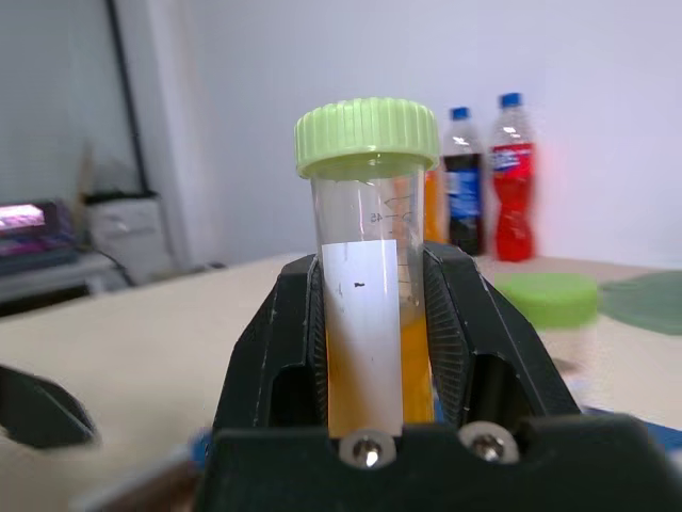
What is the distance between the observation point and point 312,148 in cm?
8.3

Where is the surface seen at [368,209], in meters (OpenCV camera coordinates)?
(0.007, -0.009, 0.085)

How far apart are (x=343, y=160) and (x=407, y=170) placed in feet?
0.044

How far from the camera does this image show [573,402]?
2.61 inches

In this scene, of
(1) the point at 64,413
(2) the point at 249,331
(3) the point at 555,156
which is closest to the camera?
(2) the point at 249,331

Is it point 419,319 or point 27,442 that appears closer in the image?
point 419,319

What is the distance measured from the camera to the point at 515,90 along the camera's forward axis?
24.54 inches

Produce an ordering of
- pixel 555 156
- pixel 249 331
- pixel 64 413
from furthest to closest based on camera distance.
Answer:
pixel 555 156
pixel 64 413
pixel 249 331

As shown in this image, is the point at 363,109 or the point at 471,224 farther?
the point at 471,224

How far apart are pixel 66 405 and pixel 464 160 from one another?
24.76 inches

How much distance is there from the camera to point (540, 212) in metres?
0.634

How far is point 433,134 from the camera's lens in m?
0.088

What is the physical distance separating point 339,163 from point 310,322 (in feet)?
0.103

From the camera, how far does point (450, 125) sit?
2.339 ft

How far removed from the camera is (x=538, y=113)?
60.5 centimetres

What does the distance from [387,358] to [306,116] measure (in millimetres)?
52

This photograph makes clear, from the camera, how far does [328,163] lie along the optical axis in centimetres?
8.4

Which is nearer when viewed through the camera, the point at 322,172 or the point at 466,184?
the point at 322,172

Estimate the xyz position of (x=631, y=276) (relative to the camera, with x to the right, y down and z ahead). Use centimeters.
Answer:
(36.2, 2.5, 51.1)

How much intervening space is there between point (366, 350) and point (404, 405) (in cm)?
1.6

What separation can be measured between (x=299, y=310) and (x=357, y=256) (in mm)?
17

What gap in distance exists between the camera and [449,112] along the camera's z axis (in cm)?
70.1

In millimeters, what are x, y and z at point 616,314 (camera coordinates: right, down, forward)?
(274, 56, 408)
